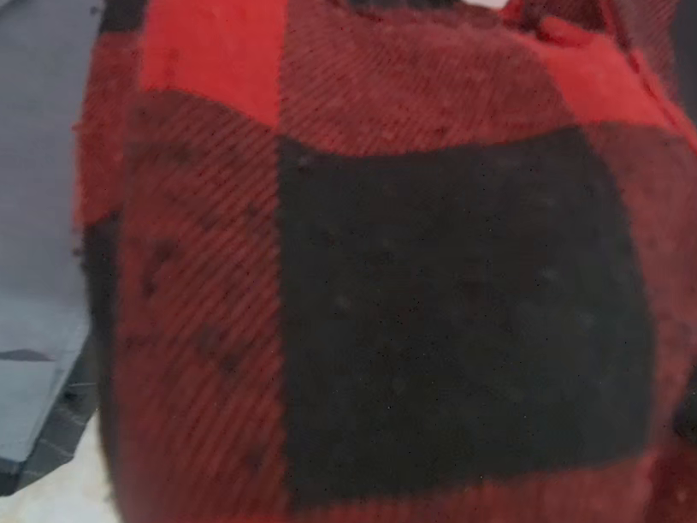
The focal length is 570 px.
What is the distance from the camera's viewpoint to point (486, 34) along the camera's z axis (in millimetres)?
75

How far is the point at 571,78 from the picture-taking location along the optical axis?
7.1cm

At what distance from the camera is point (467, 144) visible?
0.065 m

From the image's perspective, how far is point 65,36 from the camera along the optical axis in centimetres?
21.3

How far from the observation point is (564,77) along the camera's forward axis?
0.232 ft

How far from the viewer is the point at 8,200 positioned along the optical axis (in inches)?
8.39

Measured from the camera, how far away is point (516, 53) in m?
0.073

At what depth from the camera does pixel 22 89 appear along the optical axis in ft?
0.689

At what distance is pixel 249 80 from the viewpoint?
6.4 cm

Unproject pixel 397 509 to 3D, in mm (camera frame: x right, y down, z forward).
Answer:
(5, 21, 55)

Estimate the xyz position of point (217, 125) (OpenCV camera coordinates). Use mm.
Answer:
(-14, -14, 61)
